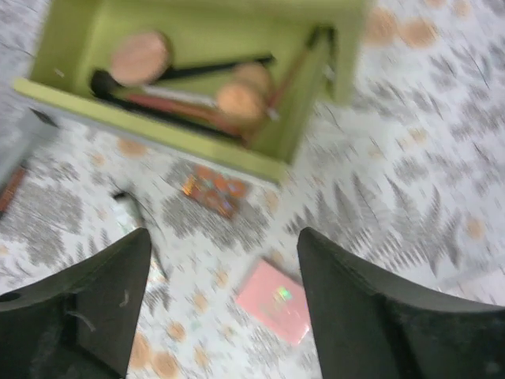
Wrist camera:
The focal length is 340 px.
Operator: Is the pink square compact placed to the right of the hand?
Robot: yep
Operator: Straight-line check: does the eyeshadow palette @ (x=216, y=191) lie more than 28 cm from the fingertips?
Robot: nope
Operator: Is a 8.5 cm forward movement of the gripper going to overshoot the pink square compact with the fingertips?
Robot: yep
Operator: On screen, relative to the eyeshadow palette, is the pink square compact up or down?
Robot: down
